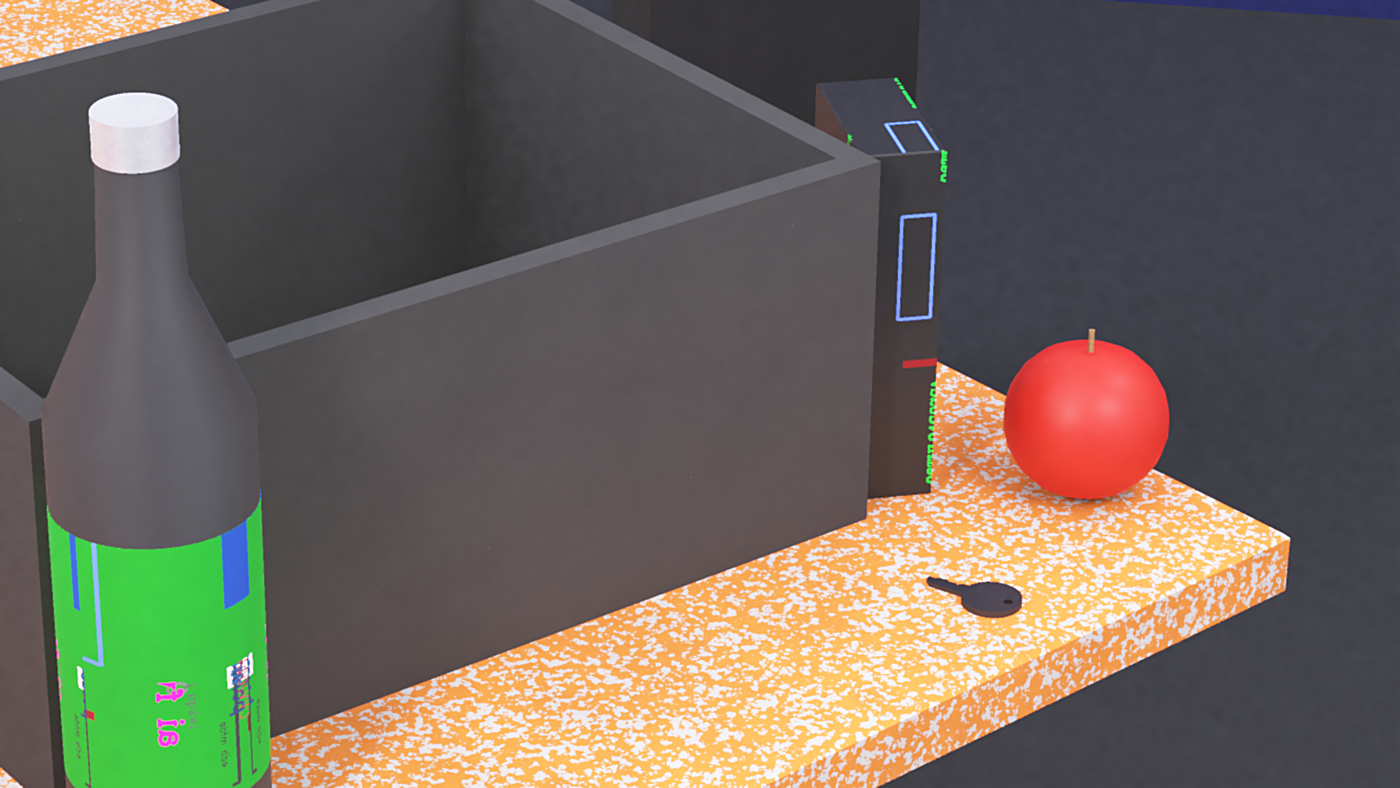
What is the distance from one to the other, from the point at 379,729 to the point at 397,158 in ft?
1.255

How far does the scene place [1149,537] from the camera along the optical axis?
1724 mm

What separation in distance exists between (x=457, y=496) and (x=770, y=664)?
149 millimetres

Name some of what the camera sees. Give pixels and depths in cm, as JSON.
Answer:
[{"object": "key", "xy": [982, 597], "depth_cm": 167.0}]

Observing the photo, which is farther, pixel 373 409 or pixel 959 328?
pixel 959 328

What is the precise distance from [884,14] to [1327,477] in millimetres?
545

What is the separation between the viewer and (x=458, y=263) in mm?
1918

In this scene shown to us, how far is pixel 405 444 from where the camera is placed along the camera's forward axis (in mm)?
1554

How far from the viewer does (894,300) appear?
170.8cm

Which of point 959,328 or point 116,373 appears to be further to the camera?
point 959,328

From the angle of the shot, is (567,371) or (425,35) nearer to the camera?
(567,371)

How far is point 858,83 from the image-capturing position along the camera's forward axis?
5.719 ft

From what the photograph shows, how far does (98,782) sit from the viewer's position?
1449mm

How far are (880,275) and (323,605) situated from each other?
29.7 centimetres

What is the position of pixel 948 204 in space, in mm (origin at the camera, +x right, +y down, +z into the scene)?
(240, -183, 3855)

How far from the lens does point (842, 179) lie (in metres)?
1.647

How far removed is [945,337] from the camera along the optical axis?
3.597m

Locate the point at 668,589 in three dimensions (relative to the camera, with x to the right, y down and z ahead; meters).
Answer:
(-0.013, 0.082, 1.675)
